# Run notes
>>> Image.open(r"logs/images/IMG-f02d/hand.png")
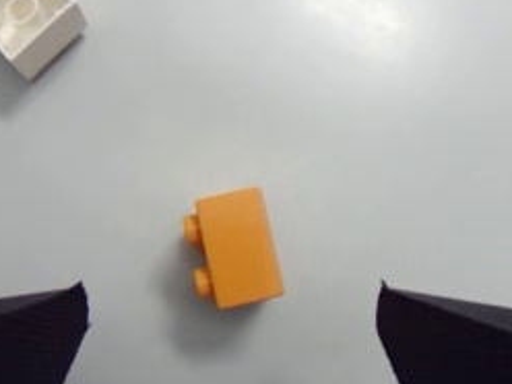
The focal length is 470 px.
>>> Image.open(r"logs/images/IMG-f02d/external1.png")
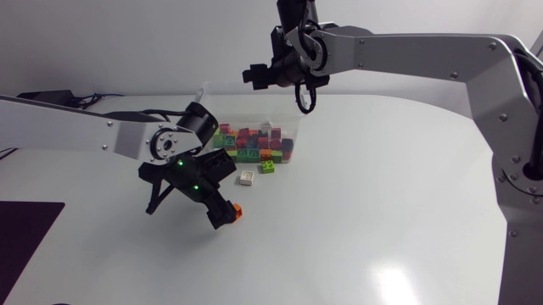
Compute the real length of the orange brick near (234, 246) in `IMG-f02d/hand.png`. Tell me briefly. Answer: 3.2 cm end to end.
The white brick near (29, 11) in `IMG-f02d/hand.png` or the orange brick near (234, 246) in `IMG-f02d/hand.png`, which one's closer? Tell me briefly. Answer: The orange brick.
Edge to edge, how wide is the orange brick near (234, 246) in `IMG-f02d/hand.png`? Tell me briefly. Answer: Around 2.0 cm across.
